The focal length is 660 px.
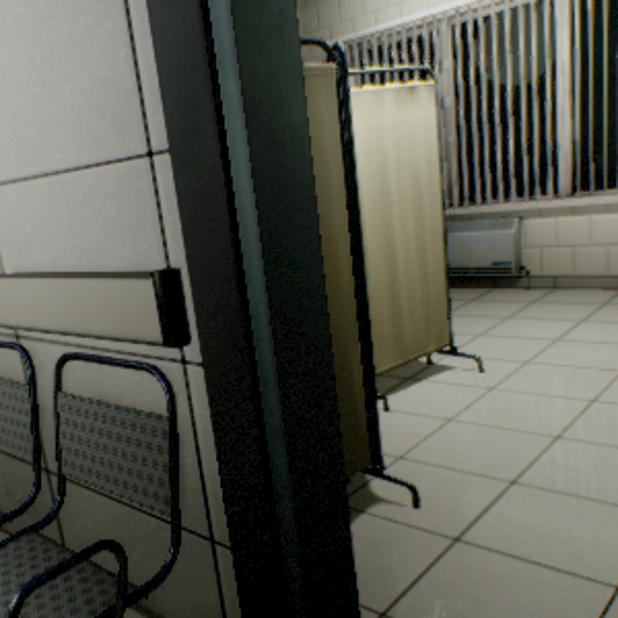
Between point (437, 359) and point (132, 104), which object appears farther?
point (437, 359)

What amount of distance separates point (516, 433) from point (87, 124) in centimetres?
252

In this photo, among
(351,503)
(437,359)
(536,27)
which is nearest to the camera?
(351,503)

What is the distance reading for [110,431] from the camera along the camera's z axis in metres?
1.69

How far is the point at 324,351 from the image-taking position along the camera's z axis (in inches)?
60.1

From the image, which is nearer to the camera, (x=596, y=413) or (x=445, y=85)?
(x=596, y=413)

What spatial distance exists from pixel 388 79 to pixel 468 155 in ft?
3.36

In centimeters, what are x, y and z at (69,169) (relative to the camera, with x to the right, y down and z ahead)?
(-63, -36, 166)

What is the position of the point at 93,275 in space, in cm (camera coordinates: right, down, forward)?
(-56, -9, 163)

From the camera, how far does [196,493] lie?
1661 millimetres

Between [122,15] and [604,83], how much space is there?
4968mm

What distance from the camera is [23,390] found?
1.96m

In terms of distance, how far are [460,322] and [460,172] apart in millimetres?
1823

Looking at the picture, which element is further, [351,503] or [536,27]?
[536,27]

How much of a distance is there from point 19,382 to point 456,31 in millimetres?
5176

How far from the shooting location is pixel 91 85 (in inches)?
60.0

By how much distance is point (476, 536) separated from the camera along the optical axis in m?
2.47

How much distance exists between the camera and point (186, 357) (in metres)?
1.55

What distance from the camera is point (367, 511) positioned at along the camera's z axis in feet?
8.80

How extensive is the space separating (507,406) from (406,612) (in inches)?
69.7

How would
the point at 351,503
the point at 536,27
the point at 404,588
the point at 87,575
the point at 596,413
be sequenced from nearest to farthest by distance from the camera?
the point at 87,575 → the point at 404,588 → the point at 351,503 → the point at 596,413 → the point at 536,27

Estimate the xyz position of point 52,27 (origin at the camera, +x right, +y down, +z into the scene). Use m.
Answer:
(-0.63, -0.68, 1.56)

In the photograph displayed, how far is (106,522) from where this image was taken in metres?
1.99
